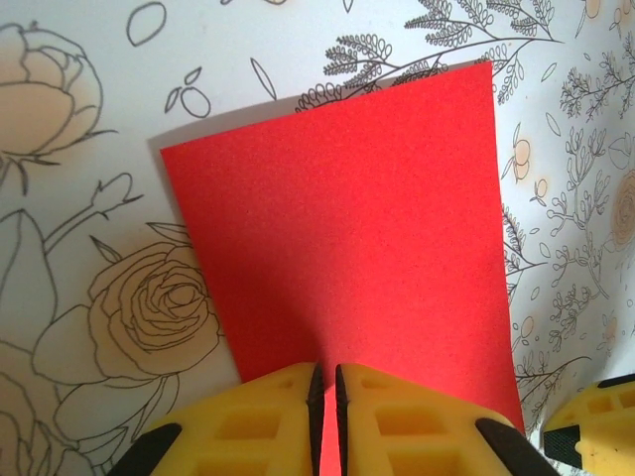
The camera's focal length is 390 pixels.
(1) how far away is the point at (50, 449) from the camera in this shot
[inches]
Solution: About 2.5 in.
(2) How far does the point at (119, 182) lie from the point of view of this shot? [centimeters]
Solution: It's about 6.4 cm away.
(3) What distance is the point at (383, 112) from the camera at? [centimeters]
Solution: It's about 9.1 cm away.
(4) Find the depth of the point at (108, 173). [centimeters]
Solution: About 6.3 cm from the camera.
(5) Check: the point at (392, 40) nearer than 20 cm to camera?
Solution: yes
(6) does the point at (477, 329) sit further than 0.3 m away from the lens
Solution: no
